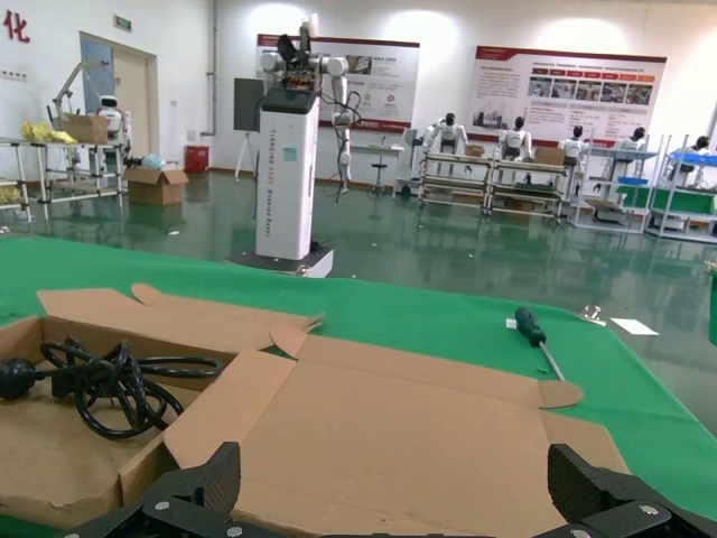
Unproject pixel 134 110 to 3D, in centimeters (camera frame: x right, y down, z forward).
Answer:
(-312.8, -223.3, 602.3)

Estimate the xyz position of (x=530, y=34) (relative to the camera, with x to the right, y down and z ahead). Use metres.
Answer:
(2.314, -3.243, 5.935)

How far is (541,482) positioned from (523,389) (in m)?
0.115

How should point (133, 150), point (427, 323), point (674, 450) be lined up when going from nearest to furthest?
point (674, 450)
point (427, 323)
point (133, 150)

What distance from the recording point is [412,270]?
3.546 metres

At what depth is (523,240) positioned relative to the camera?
481.6 cm

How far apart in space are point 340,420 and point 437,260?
3593 millimetres

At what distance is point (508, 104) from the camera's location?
6195 millimetres

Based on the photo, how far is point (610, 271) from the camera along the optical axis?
3.974 m

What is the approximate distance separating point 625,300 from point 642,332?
598 mm

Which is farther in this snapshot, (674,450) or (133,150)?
(133,150)

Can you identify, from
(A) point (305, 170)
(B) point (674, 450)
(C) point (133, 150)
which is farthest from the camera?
(C) point (133, 150)

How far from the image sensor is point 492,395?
399 millimetres

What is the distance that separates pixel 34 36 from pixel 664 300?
22.089ft

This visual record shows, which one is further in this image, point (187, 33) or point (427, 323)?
point (187, 33)

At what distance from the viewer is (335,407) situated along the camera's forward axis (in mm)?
359

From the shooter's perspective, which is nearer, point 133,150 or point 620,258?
point 620,258

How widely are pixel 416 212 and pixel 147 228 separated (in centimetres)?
316.4

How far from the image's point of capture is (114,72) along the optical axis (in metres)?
5.677

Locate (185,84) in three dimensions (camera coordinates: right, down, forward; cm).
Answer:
(-266.7, -284.2, 661.9)

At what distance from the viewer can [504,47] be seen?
6029 mm

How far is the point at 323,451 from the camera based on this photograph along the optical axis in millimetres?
315

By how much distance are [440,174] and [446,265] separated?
9.508 feet
